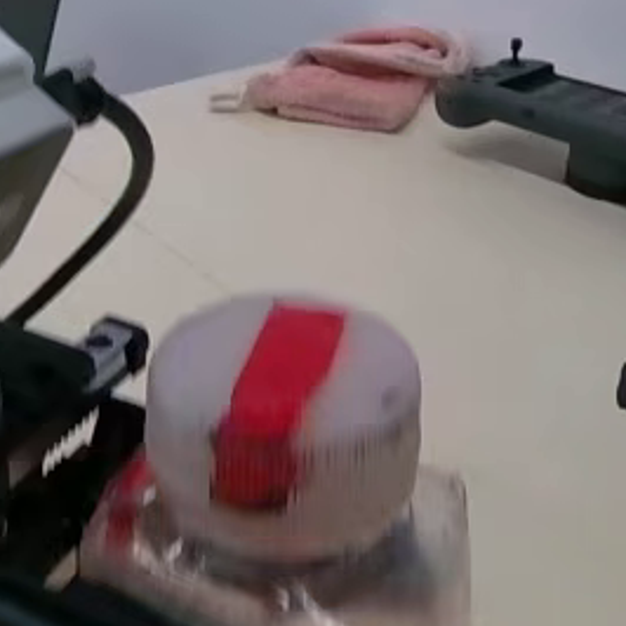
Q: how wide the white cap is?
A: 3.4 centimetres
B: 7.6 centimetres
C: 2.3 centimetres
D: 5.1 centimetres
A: A
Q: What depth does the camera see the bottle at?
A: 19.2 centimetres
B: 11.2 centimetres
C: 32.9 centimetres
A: B
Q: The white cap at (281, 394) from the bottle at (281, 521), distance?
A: 1.5 centimetres
